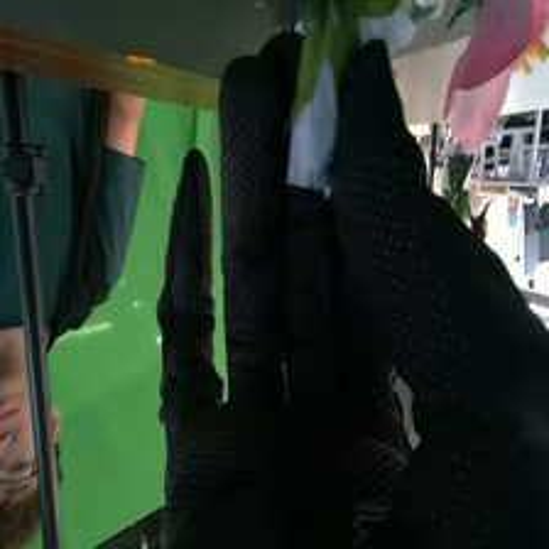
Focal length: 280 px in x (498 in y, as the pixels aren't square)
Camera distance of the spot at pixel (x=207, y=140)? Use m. 1.322 m
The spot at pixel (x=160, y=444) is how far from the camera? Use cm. 139.2 cm
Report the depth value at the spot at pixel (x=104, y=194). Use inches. 25.4 in
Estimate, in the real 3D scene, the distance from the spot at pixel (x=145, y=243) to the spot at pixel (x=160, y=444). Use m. 0.586 m
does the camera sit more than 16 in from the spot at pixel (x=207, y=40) no
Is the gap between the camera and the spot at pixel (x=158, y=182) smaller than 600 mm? no
